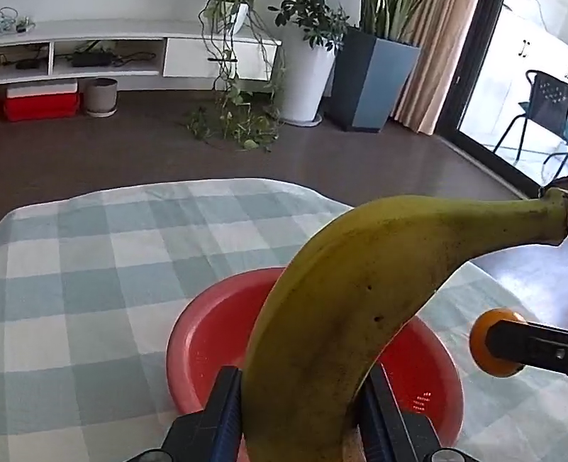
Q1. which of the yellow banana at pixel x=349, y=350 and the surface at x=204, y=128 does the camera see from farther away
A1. surface at x=204, y=128

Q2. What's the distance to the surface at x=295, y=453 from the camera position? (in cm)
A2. 10

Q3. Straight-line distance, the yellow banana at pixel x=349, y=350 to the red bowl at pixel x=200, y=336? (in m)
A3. 0.21

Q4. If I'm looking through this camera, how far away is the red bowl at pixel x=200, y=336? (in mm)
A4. 287

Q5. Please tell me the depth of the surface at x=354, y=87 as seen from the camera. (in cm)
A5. 220

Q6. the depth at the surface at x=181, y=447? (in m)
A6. 0.08

